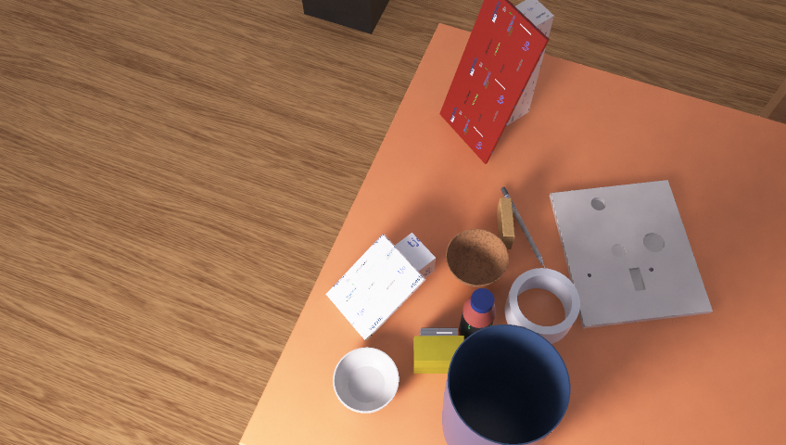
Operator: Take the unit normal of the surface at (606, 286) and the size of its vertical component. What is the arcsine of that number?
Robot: 90 degrees.
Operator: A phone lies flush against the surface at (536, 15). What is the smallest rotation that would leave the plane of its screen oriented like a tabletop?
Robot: 0 degrees.
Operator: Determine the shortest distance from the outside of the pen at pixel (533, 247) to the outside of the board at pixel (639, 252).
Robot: 34 millimeters.
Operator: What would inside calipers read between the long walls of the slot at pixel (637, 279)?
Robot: 16 millimeters.
